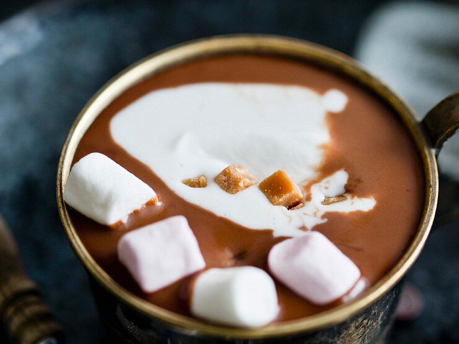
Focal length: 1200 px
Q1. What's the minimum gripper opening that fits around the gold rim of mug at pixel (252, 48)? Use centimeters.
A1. Around 7.6cm, I'd say.

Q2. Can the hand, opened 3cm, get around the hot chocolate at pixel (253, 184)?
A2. No

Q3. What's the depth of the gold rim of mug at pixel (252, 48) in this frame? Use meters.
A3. Around 0.264m.

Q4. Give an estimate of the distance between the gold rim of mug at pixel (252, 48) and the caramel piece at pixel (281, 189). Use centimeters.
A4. Approximately 4.7cm.

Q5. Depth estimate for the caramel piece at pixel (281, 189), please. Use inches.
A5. The depth is 9.0in.

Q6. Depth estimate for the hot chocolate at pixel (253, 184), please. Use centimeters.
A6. Maybe 23.3cm.

